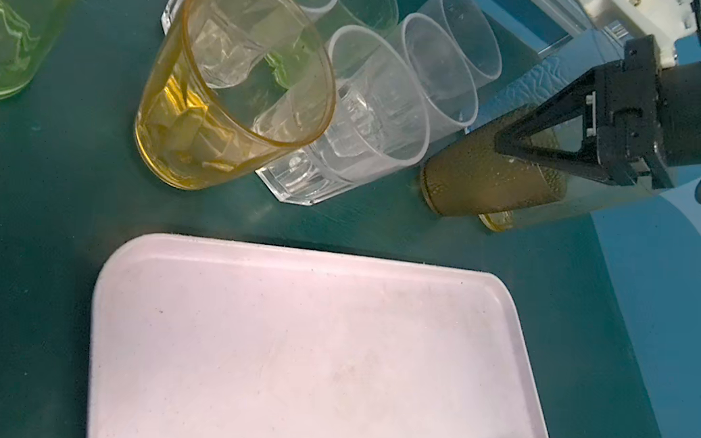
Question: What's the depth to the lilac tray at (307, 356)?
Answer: roughly 28 cm

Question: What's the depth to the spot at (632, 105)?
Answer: roughly 27 cm

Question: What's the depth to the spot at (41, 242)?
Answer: roughly 19 cm

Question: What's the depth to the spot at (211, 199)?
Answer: roughly 26 cm

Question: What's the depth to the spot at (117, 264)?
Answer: roughly 21 cm

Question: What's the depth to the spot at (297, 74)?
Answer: roughly 23 cm

